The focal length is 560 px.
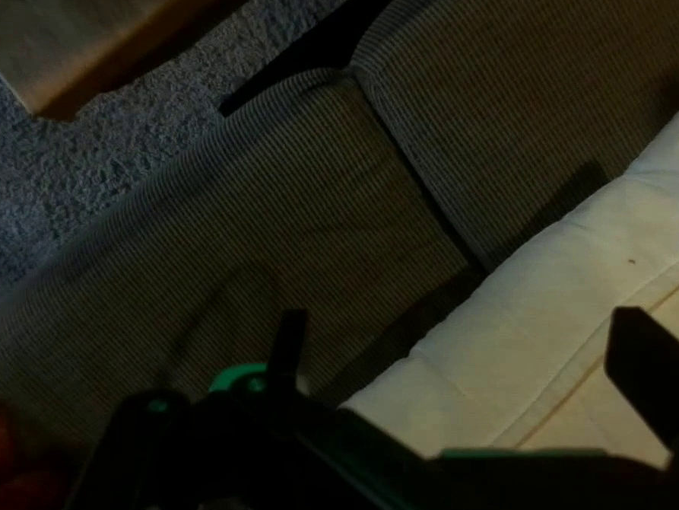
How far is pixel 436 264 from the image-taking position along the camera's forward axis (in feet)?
1.939

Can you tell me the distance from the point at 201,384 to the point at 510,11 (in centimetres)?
48.9

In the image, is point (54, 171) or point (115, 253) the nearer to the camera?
point (115, 253)

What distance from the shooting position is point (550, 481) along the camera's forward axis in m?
0.088

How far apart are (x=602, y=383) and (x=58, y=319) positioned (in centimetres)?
54.1

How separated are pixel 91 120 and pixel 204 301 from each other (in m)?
0.638

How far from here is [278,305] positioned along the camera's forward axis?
1.943 feet

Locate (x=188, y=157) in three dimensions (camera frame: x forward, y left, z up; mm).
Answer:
(594, 158, 103)

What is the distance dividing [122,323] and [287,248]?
20.0 cm

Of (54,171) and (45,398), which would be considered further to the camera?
(54,171)

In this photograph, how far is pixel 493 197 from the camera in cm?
54.5

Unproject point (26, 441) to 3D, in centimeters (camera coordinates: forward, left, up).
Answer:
(63.4, 34.9, -20.9)

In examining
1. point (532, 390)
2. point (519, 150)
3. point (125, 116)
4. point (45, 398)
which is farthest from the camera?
point (125, 116)

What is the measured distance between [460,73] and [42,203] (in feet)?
2.895

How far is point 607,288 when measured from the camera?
366 mm

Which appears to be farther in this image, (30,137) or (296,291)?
(30,137)

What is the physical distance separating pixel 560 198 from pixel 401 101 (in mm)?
183

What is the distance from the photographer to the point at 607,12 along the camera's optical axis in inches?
19.97

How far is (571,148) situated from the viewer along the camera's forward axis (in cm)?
53.0

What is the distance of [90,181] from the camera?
3.523ft

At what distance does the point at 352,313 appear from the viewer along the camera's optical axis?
1.951ft

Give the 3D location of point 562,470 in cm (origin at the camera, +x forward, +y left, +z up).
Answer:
(9.1, -3.7, -3.6)

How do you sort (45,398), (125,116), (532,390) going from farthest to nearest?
(125,116) → (45,398) → (532,390)
